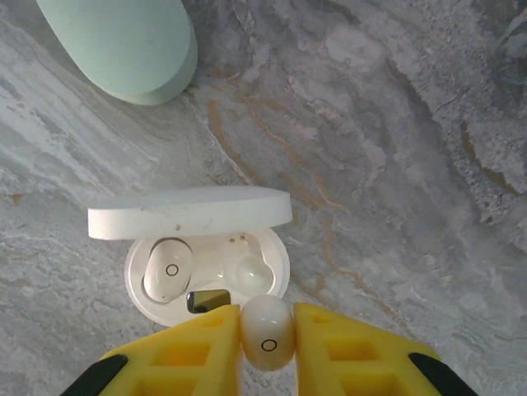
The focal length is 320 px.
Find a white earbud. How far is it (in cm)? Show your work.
Pixel: (169, 267)
Opposite edges: (148, 264), (189, 277)
Size in pixels = sqrt((189 - 148)^2 + (277 - 264)^2) = 43 px
True size ≈ 1.5 cm
Distance = focal length * true size / size in pixels = 320 * 1.5 / 43 = 11.2 cm
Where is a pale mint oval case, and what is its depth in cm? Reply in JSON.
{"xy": [134, 47], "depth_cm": 10.1}
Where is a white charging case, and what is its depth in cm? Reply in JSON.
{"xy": [229, 219], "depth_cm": 7.9}
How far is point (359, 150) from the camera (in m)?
0.132
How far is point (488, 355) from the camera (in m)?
0.140
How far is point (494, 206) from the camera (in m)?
0.135
